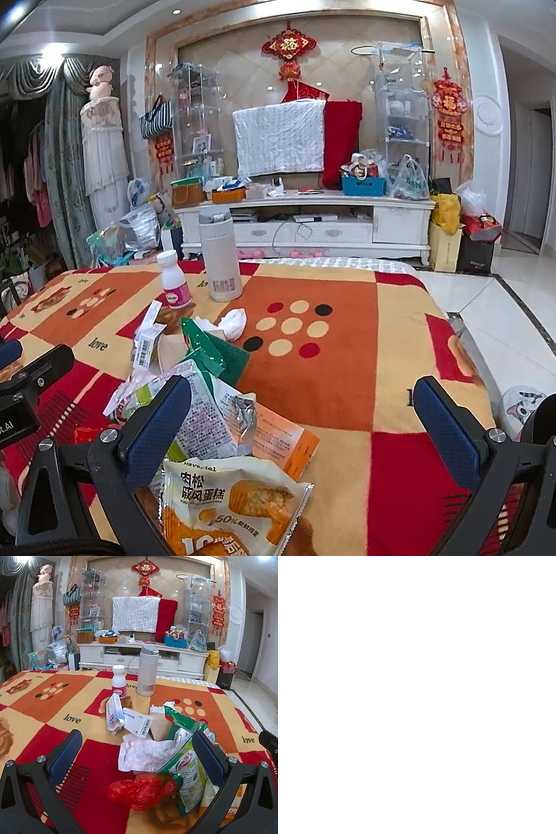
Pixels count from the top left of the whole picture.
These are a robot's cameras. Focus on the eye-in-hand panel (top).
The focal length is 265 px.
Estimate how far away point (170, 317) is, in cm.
45.1
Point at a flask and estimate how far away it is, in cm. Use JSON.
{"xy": [220, 257], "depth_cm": 45.0}
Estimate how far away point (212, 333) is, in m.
0.32
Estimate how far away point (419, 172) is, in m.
1.44
